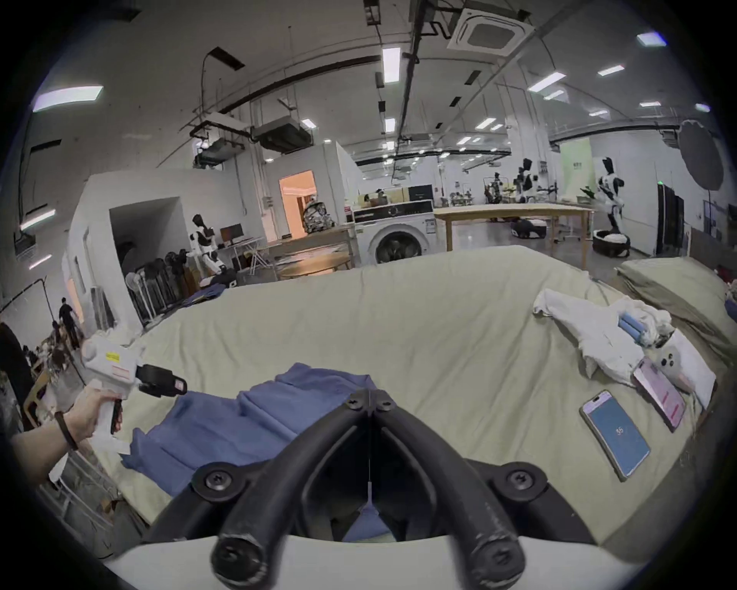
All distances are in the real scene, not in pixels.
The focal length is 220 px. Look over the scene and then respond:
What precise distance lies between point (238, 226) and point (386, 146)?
6039 millimetres

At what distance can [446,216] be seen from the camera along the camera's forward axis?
4.819 feet

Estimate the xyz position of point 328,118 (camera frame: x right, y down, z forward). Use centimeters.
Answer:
(-154.9, -681.2, 655.6)

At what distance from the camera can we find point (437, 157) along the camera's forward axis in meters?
6.569

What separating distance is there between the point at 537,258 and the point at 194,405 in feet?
4.126

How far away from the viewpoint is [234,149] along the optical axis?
14.124 feet

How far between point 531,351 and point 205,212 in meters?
6.333

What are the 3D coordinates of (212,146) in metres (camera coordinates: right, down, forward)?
(-3.924, -3.739, 3.681)

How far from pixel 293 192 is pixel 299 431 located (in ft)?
24.777

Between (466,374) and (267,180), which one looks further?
(267,180)

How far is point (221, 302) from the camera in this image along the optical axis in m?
0.961

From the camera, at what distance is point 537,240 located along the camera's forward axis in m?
3.339

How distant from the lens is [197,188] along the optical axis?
395.6 cm

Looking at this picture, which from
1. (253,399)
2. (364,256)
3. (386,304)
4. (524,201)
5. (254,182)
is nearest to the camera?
(253,399)

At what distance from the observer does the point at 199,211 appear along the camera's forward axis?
4072 mm

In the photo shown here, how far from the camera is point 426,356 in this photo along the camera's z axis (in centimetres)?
39.8

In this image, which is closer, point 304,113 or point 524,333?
point 524,333

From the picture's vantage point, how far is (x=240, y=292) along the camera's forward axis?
3.521ft

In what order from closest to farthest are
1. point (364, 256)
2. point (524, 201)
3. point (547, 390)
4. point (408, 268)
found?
point (547, 390) → point (408, 268) → point (364, 256) → point (524, 201)

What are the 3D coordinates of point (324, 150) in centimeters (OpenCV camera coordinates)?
(-129.5, -430.6, 549.9)

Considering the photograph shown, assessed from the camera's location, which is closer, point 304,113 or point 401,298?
point 401,298

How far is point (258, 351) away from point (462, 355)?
0.481 m

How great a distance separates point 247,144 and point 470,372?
23.796 feet
